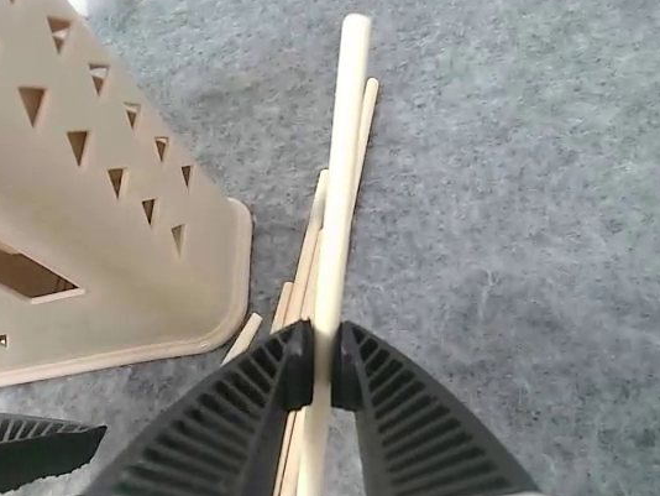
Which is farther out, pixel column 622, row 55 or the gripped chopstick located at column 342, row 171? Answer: pixel column 622, row 55
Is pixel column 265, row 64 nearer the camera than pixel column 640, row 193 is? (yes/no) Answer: no
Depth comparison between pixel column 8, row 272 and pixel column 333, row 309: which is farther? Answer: pixel column 8, row 272
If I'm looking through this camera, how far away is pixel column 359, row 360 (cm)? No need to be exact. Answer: 12
